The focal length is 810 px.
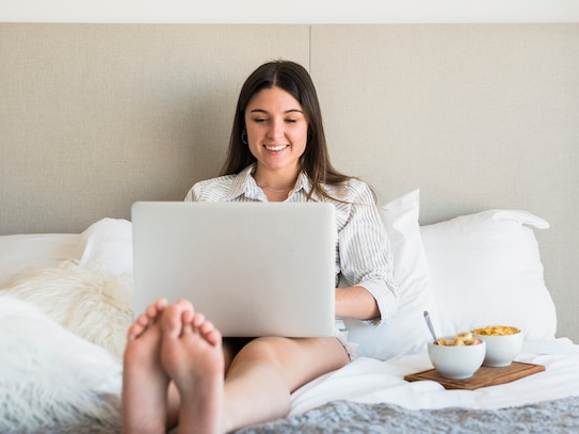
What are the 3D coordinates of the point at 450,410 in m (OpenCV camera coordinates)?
(0.30, 0.36, 1.50)

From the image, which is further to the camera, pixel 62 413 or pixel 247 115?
pixel 247 115

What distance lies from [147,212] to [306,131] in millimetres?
881

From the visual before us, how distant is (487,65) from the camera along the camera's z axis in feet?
8.81

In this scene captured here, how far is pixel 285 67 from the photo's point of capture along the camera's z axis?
236cm

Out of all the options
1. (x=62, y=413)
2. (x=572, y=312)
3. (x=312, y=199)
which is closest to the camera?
(x=62, y=413)

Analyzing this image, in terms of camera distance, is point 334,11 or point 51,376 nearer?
point 51,376

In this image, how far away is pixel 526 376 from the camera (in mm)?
1889

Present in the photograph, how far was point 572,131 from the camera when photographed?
270cm

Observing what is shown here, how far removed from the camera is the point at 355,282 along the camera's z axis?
7.22 ft

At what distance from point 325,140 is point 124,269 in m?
0.74

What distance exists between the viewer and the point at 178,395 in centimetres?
145

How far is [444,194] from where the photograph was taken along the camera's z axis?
2.68 meters

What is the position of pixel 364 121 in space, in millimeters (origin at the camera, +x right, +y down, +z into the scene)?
(247, -318, 2675)

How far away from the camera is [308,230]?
1.58 meters

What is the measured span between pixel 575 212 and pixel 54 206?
1.72 metres

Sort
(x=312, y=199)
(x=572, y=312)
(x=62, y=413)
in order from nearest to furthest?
(x=62, y=413) → (x=312, y=199) → (x=572, y=312)

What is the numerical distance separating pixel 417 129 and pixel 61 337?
1502 mm

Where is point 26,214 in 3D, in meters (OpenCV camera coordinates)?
(-0.86, -0.01, 2.62)

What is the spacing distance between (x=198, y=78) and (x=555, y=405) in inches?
63.1

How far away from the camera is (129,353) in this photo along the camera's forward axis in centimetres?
135

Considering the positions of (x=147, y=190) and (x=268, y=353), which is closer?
(x=268, y=353)

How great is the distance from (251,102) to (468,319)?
0.89m
